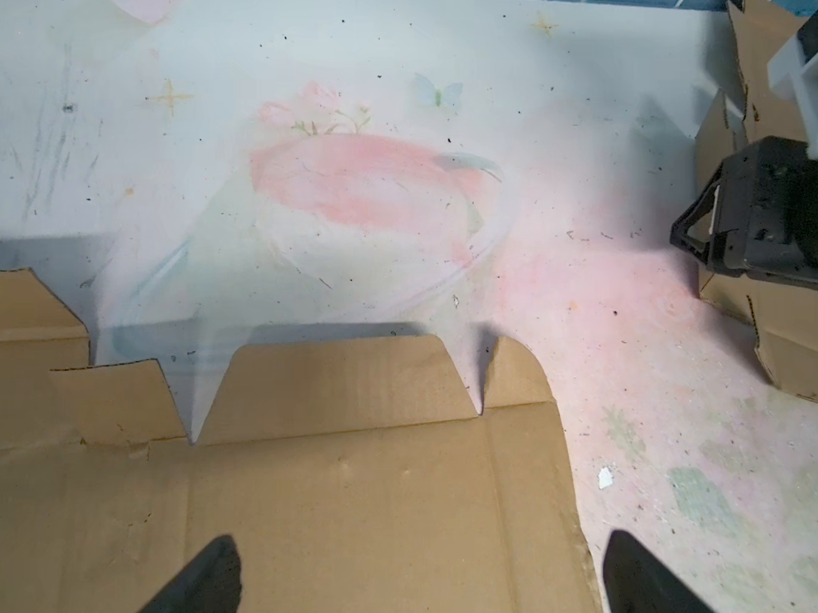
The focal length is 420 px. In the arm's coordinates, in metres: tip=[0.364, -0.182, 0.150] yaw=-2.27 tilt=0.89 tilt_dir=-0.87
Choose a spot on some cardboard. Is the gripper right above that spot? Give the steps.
Cardboard: pixel (394, 506)
Going straight down, the gripper lands at: (355, 524)
Offset right in the image: about 0.020 m
Offset up in the image: about 0.008 m
Image right, in the arm's axes = (cos(yaw), sin(yaw)) = (cos(-2.27), sin(-2.27)) = (-0.644, -0.765)
Image up, in the arm's axes = (-sin(yaw), cos(yaw)) = (0.765, -0.644)
Move = offset right * image right + offset up * image up = 0.020 * (-0.644, -0.765) + 0.008 * (0.765, -0.644) = (-0.007, -0.020) m
Goal = tip + move = (0.364, -0.182) + (-0.007, -0.020) = (0.357, -0.202) m
Distance to move = sqrt((-0.007)^2 + (-0.020)^2) = 0.021 m
Lined up (within 0.02 m)? 0.021 >= 0.02, so no
